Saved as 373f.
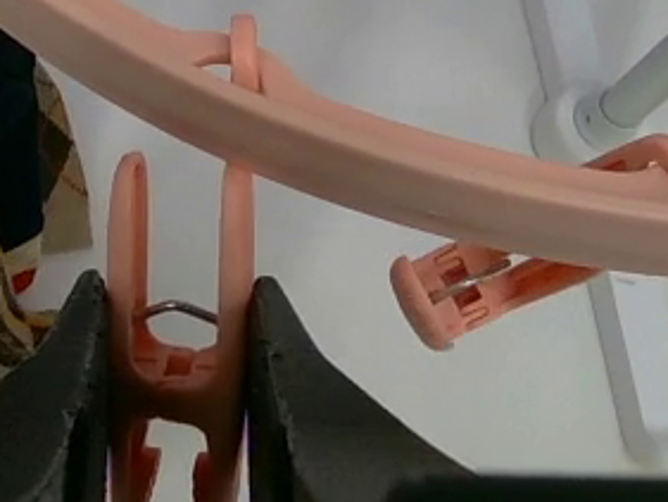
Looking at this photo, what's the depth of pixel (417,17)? 554 millimetres
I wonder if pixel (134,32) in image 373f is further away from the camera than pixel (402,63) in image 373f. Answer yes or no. no
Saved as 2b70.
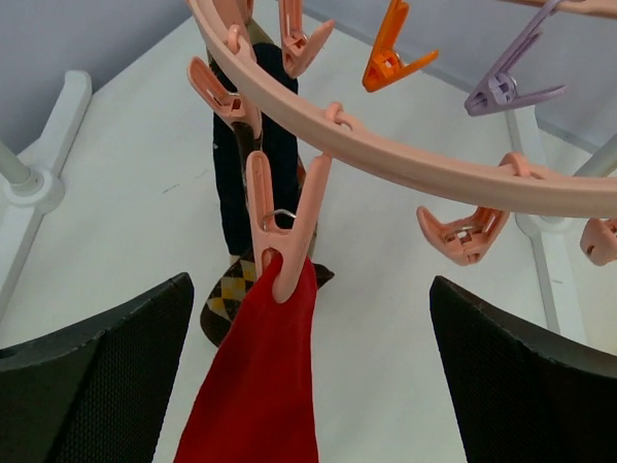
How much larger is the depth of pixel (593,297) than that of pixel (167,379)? 334 millimetres
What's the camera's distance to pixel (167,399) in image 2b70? 120 millimetres
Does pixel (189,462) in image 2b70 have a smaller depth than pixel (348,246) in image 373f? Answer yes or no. yes
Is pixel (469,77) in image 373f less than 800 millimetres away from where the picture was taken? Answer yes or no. yes
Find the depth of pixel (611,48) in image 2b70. 465 millimetres
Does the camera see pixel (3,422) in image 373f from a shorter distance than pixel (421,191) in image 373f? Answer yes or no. yes
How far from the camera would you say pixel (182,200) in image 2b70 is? 503 millimetres
